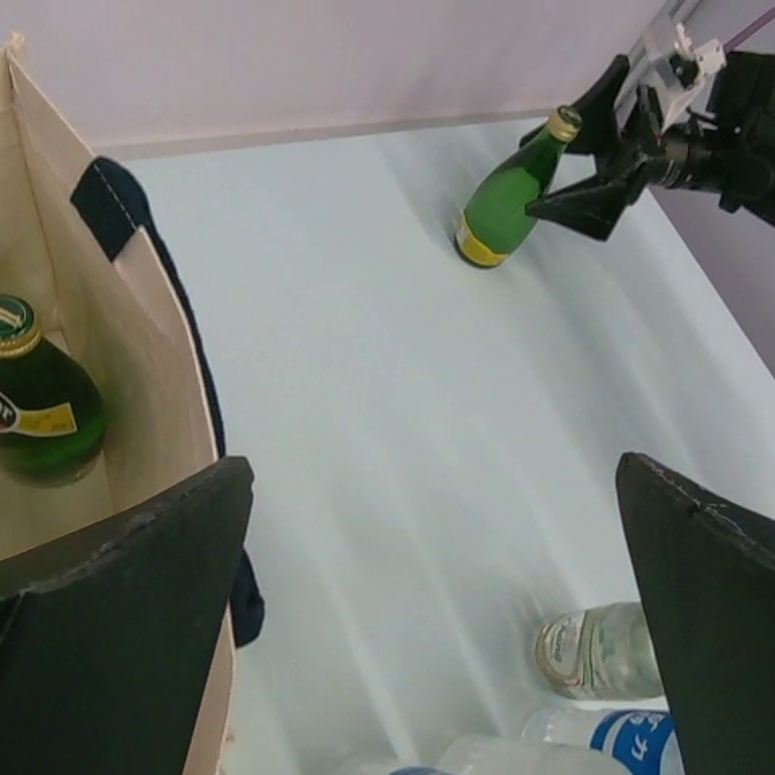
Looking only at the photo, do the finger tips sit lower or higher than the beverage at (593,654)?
higher
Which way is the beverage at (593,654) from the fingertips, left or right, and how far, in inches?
4.3 inches right
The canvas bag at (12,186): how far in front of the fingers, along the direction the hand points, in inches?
8.2 inches
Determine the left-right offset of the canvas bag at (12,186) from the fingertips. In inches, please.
8.6 inches left
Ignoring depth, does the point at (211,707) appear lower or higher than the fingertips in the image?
lower
